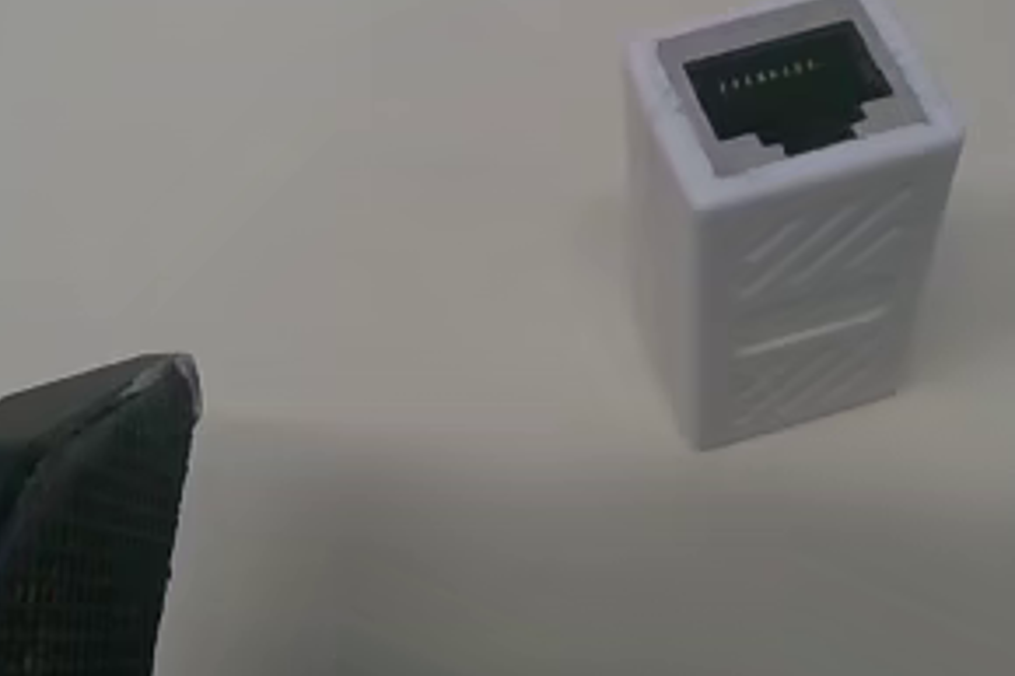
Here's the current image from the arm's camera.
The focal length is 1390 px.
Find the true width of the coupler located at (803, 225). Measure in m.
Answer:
0.025 m.
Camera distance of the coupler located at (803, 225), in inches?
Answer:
3.6 in.
